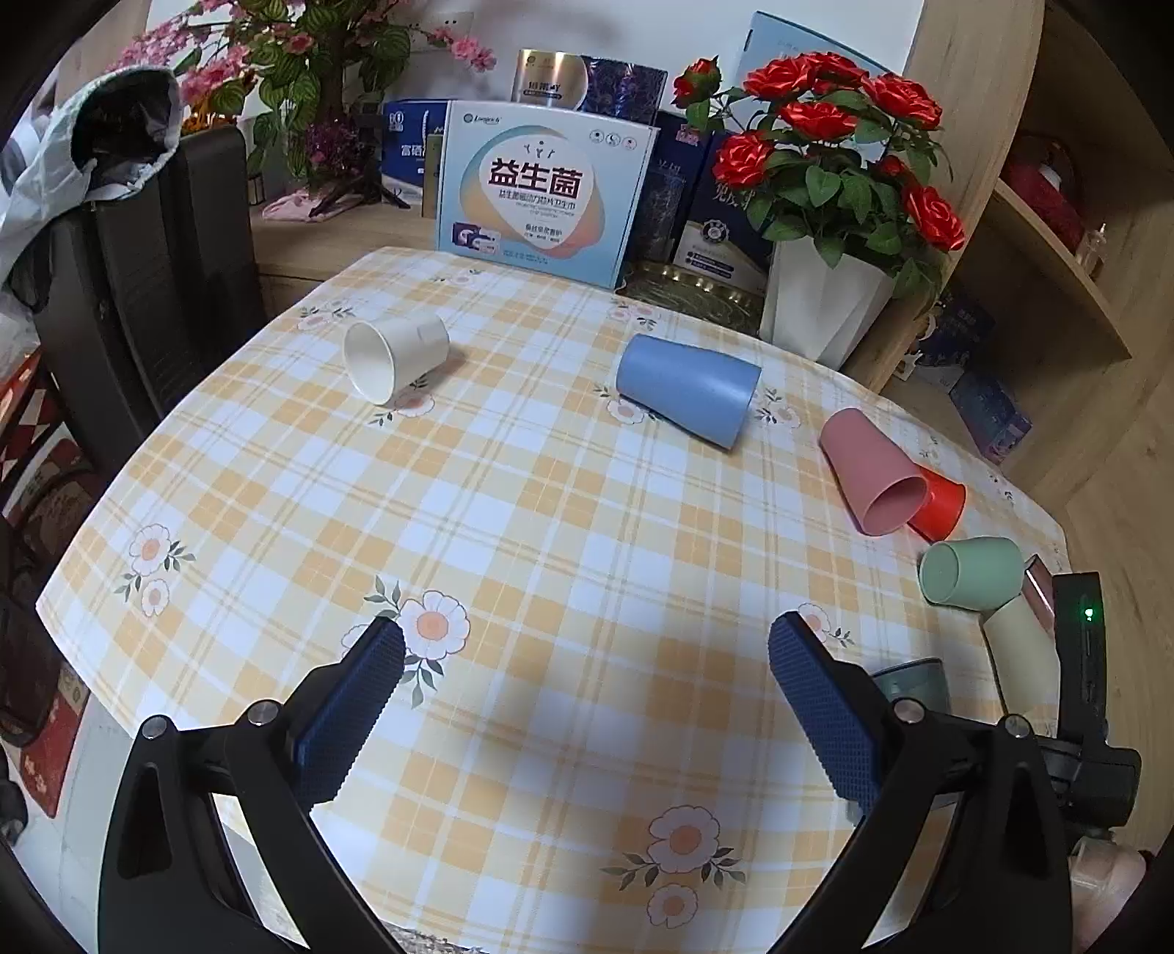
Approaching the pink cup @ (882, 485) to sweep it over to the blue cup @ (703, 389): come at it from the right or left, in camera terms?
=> right
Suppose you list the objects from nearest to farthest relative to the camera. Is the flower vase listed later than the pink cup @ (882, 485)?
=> yes
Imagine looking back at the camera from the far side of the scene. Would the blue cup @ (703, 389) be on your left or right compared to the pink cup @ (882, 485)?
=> right
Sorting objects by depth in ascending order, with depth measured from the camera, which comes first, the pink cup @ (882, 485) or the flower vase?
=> the pink cup
